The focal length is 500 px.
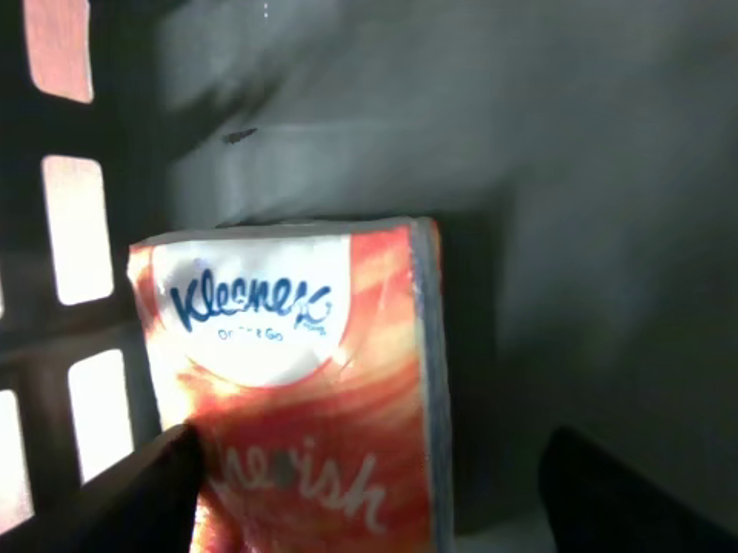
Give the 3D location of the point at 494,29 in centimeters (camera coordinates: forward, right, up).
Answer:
(9.7, 2.4, 4.8)

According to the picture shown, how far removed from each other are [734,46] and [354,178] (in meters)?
0.075

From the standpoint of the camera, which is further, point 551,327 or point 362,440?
point 551,327

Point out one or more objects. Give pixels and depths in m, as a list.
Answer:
- Kleenex pack (302, 383): 0.076 m

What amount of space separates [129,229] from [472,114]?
0.072 meters

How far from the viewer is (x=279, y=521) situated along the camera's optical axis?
0.081m

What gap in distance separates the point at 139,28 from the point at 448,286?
80 millimetres

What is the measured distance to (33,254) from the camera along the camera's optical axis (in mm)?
78

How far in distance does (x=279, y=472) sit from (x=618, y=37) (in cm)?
10.0

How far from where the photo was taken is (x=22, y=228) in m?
0.076

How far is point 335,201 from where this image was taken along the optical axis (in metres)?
0.105

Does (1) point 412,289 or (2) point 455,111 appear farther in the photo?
(2) point 455,111

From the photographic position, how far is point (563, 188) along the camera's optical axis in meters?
0.099

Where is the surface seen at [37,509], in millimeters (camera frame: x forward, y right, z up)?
(77, -52, -37)

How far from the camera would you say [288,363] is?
7.6 centimetres

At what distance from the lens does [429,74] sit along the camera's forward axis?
0.327 ft

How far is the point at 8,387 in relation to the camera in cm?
7.3
